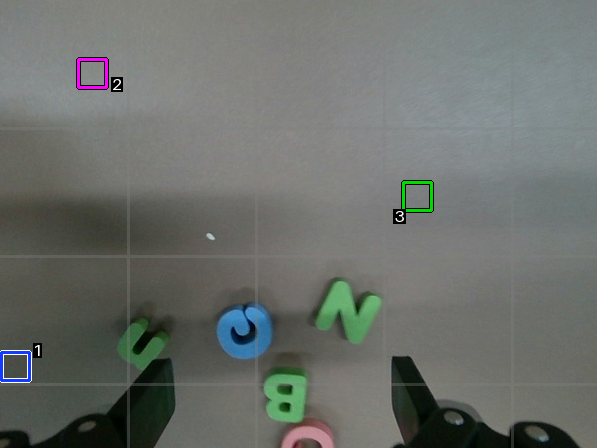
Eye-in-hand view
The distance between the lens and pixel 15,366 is 0.234 m.
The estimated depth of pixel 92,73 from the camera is 0.208 m.
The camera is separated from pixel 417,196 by 0.214 m.
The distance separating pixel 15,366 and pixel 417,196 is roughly 0.261 m.
